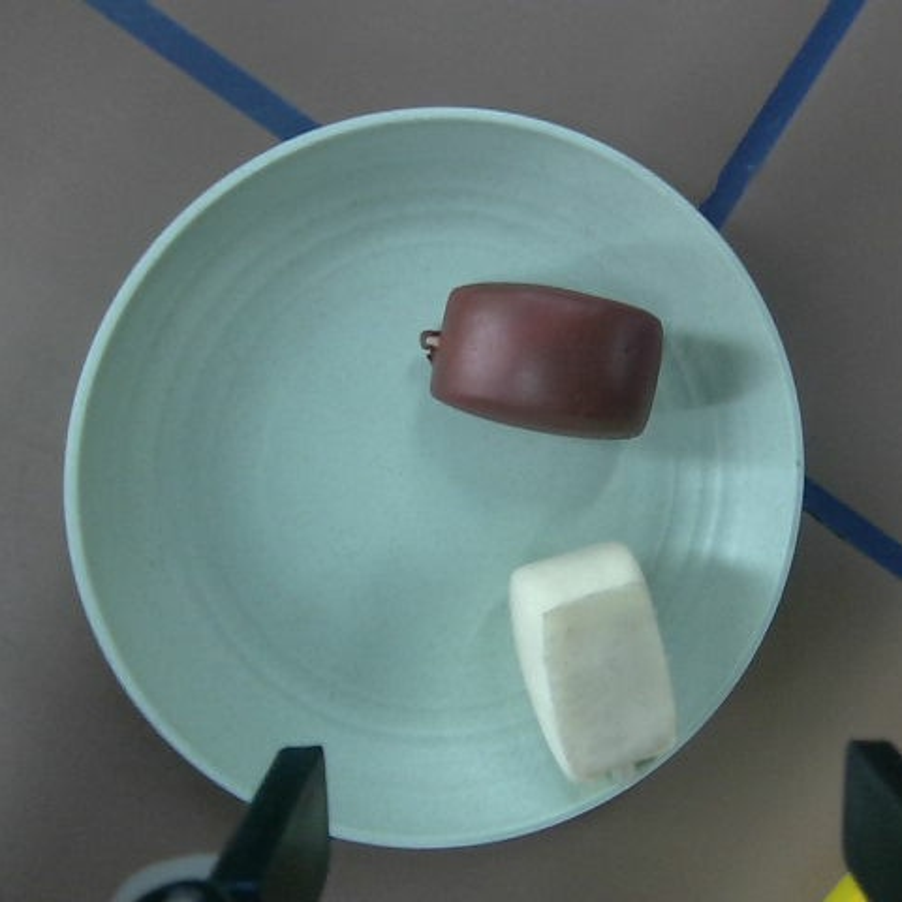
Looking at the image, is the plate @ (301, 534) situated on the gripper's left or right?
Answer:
Left.
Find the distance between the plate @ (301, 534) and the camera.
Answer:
Around 9.6 inches.
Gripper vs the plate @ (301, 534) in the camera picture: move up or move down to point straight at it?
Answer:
Up.
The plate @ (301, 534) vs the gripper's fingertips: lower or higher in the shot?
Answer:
Higher.
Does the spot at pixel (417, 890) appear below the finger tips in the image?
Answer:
Yes.
